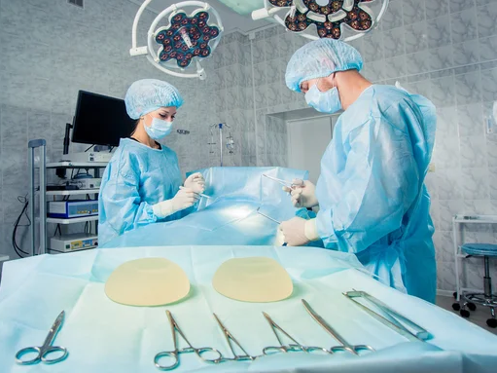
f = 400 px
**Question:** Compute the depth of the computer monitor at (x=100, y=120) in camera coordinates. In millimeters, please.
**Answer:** The computer monitor at (x=100, y=120) has a depth from the camera of 2927 millimeters.

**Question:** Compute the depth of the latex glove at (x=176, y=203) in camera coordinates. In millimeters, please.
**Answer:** The latex glove at (x=176, y=203) has a depth from the camera of 1573 millimeters.

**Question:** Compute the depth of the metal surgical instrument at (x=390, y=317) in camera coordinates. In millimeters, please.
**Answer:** The metal surgical instrument at (x=390, y=317) has a depth from the camera of 702 millimeters.

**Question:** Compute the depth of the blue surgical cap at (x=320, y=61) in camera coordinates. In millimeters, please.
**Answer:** The blue surgical cap at (x=320, y=61) has a depth from the camera of 1310 millimeters.

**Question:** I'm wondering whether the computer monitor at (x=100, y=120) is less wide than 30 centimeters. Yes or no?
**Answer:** no

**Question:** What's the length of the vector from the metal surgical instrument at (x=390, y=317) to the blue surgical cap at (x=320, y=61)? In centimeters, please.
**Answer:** A straight line from the metal surgical instrument at (x=390, y=317) to the blue surgical cap at (x=320, y=61) would be 86.9 centimeters long.

